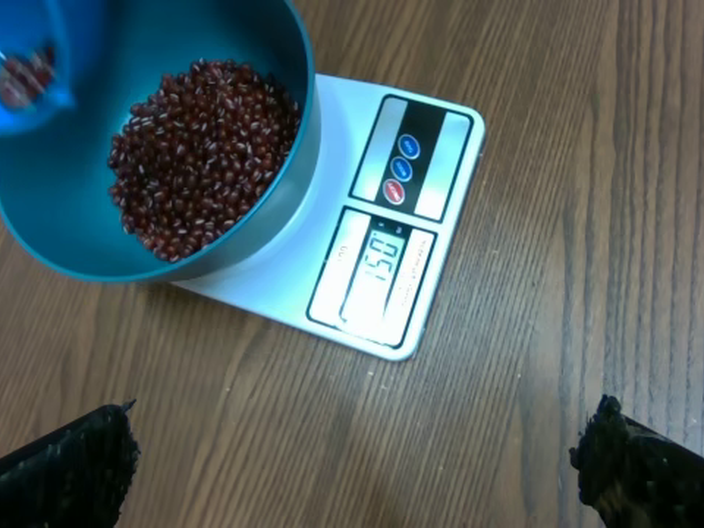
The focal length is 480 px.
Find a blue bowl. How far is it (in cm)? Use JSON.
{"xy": [50, 173], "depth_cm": 25.3}
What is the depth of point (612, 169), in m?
0.267
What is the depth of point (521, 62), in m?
0.295
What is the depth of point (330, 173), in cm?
27.9
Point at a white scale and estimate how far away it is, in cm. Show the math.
Position in the image: (341, 279)
Opposite edges: (294, 326), (374, 86)
Span in the image = √((374 − 294)² + (326 − 86)²) = 253 px
True span ≈ 15.0 cm
Depth = focal length × true span / span in the image = 480 × 15.0 / 253 = 28.5 cm
